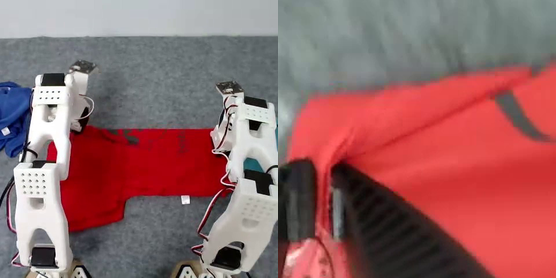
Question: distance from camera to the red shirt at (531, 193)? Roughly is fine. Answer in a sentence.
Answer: In this image, the depth of the red shirt at (531, 193) is roughly 14 centimeters.

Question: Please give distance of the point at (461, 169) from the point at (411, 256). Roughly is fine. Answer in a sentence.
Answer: The distance of the point at (461, 169) from the point at (411, 256) is about 4 centimeters.

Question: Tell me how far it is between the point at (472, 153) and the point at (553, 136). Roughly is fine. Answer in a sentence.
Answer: The distance separating the point at (472, 153) and the point at (553, 136) is roughly 2 centimeters.

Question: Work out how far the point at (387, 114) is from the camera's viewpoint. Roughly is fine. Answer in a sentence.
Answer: Looking through the camera, the point at (387, 114) is about 13 centimeters away.

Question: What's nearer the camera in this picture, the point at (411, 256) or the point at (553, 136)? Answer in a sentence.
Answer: Of the point at (411, 256) and the point at (553, 136), the lower depth value goes to the point at (411, 256).

